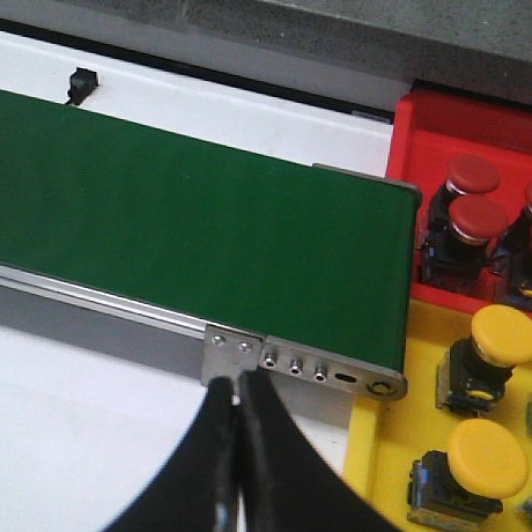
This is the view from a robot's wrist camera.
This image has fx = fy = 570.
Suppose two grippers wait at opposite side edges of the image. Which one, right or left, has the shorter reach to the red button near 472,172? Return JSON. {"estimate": "right"}
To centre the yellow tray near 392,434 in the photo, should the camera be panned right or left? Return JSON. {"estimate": "right"}
